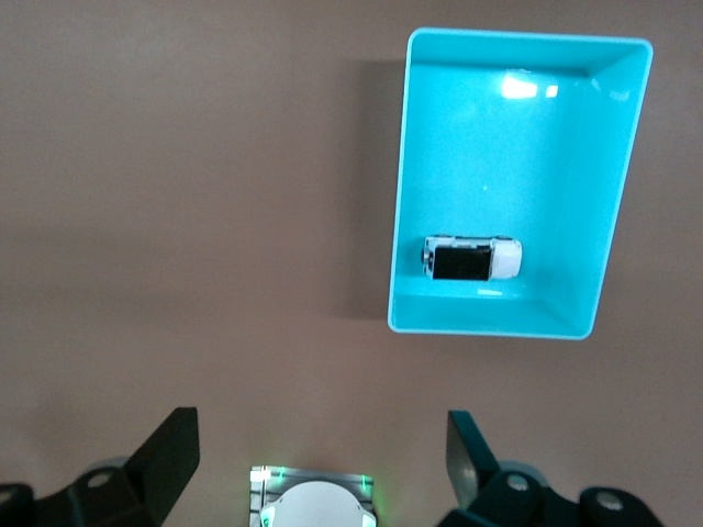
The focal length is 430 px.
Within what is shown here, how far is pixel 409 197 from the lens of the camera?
54.9cm

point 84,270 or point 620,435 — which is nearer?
point 84,270

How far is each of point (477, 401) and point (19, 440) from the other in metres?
0.705

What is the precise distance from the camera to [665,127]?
0.519 metres

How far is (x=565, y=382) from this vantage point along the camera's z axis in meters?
0.613

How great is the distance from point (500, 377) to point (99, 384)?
1.937 feet

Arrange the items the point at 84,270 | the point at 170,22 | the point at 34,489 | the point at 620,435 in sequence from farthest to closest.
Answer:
the point at 34,489 → the point at 620,435 → the point at 84,270 → the point at 170,22

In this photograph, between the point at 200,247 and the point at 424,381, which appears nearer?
the point at 200,247

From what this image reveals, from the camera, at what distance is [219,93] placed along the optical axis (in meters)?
0.517

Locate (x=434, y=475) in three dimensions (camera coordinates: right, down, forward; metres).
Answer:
(0.125, 0.330, 0.661)

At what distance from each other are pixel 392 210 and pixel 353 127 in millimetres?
115

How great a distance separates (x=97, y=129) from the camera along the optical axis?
0.530 meters

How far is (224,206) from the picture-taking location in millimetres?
554

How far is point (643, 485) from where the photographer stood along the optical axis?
2.152ft

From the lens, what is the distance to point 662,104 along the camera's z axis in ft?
1.679

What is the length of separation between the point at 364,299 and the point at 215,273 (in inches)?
8.07

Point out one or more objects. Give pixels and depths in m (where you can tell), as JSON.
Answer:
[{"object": "white jeep toy", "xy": [472, 260], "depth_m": 0.516}, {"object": "cyan bin", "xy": [401, 187]}]

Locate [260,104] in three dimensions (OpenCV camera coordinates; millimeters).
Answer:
(-115, -197, 520)
